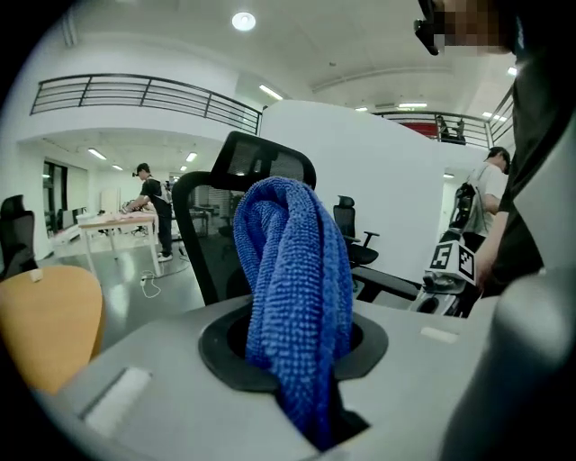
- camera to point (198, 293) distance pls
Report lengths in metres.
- 1.266 m
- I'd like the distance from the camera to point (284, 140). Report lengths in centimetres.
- 264.9 cm
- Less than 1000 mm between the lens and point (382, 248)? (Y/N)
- N
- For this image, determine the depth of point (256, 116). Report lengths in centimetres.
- 326.8 cm
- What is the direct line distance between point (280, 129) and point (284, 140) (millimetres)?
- 377 mm
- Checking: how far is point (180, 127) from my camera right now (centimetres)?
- 206.1 cm
